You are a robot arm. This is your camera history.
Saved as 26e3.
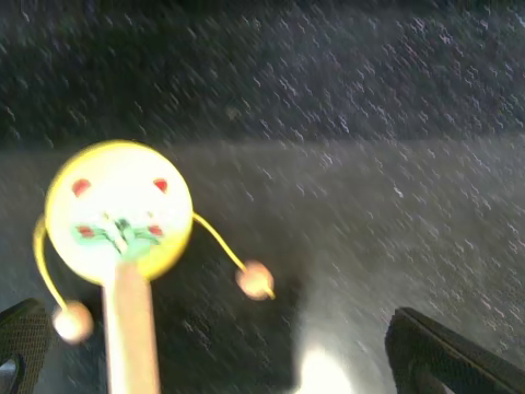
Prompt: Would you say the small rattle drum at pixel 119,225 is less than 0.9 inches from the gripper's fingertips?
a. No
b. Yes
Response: a

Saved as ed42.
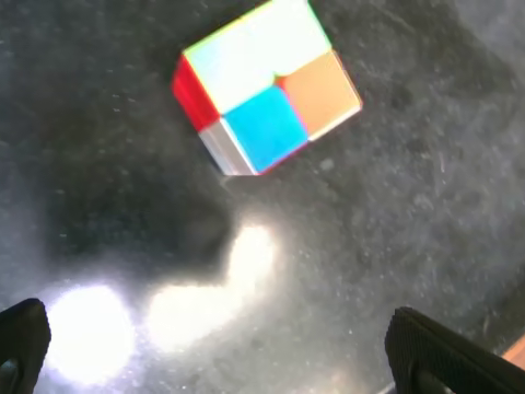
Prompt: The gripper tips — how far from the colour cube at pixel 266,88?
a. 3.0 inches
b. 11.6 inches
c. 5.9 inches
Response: a

